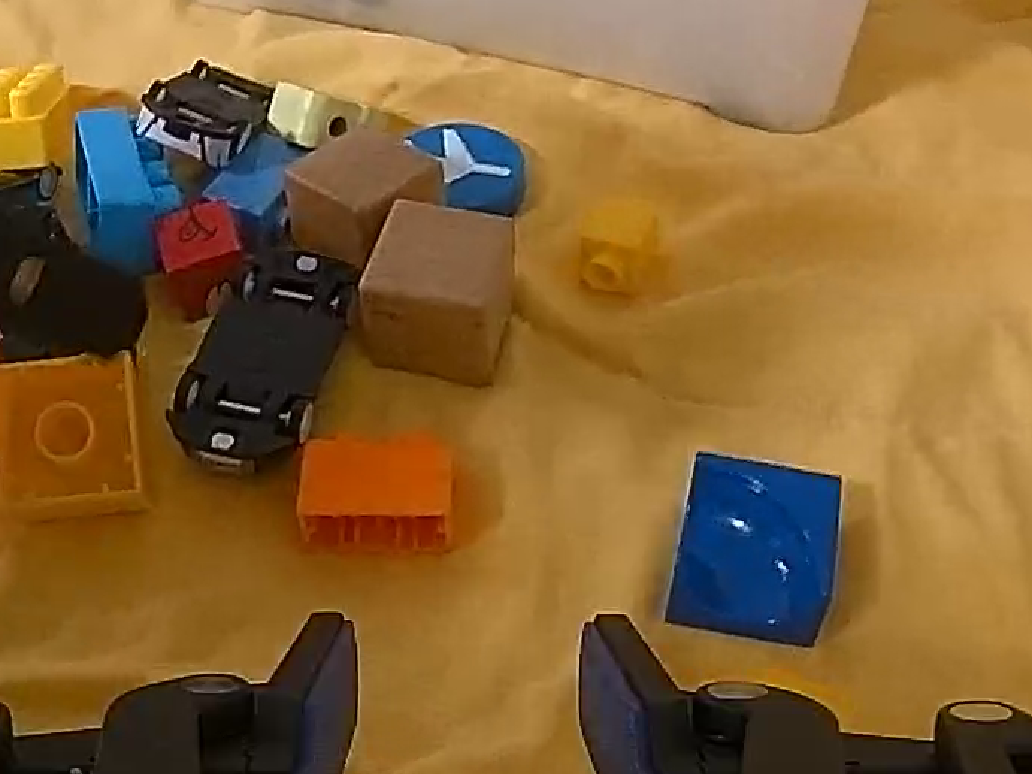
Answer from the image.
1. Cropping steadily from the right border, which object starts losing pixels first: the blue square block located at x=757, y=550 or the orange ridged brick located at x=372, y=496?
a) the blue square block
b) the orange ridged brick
a)
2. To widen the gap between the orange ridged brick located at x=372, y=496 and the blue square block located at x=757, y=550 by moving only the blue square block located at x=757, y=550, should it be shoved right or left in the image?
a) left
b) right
b)
